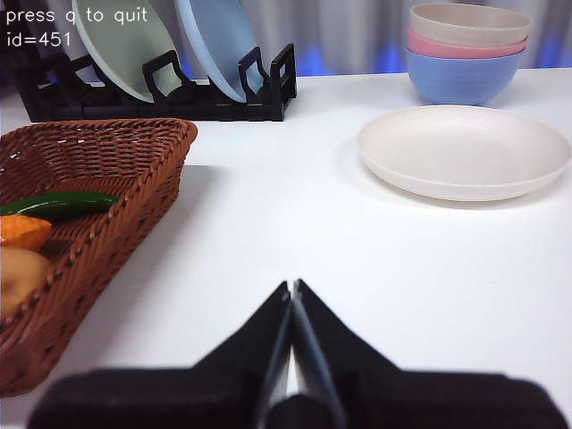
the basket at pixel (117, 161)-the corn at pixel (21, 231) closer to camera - The corn.
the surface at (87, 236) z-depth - 244 mm.
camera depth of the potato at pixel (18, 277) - 233 mm.
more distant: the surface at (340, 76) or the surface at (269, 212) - The surface at (340, 76).
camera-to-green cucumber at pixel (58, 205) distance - 339 mm.
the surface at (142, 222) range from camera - 330 mm.
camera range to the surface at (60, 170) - 423 mm.
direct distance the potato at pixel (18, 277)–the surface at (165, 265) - 103 mm.
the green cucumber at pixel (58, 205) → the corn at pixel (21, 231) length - 60 mm.
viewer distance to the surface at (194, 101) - 617 mm.
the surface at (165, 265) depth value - 319 mm.
